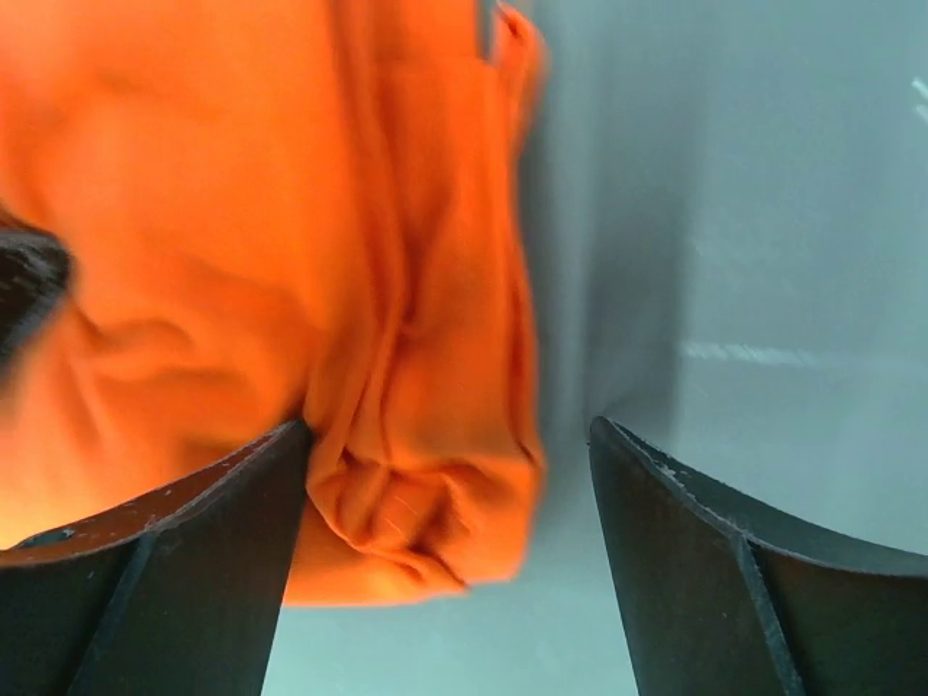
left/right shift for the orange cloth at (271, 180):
Left 0.038 meters.
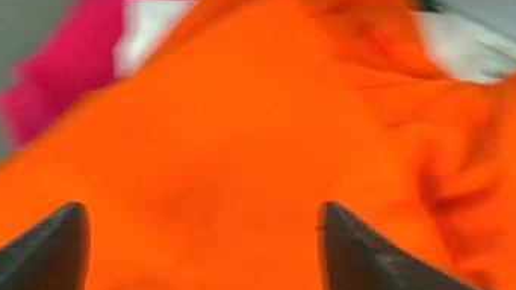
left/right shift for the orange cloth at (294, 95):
Right 0.038 meters.
